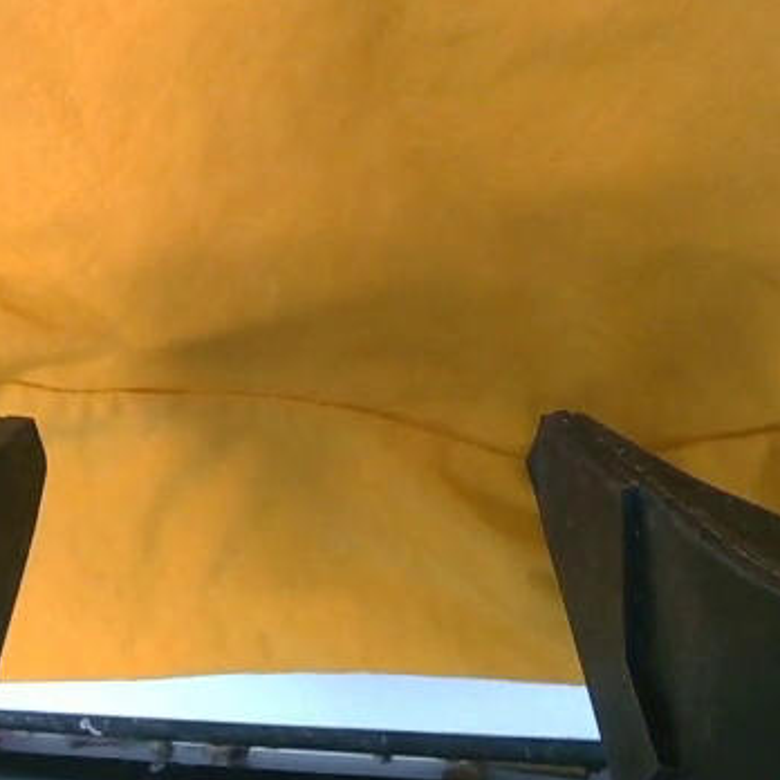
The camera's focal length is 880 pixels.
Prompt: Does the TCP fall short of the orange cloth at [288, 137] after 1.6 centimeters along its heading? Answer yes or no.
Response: yes

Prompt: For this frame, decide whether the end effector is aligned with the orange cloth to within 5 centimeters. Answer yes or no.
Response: yes

